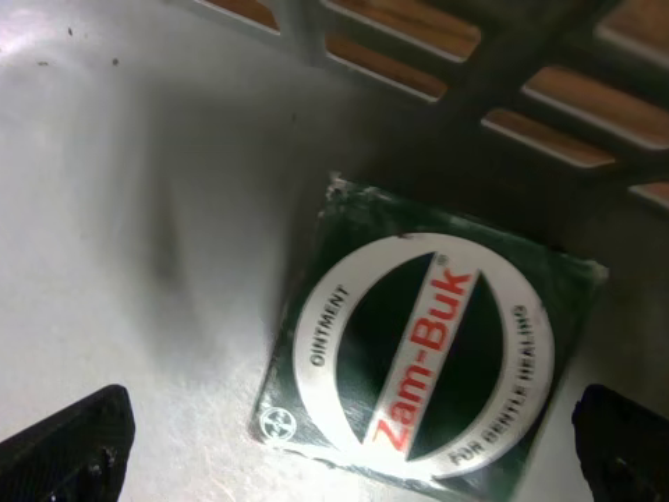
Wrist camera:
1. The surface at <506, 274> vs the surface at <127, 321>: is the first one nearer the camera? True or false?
true
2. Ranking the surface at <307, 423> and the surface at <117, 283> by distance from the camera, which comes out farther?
the surface at <117, 283>
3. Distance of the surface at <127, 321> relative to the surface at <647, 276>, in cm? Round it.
approximately 15 cm
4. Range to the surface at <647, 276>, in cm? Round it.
approximately 12 cm
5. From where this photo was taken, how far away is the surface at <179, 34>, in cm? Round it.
approximately 12 cm
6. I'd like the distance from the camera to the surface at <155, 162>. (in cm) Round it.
approximately 12 cm
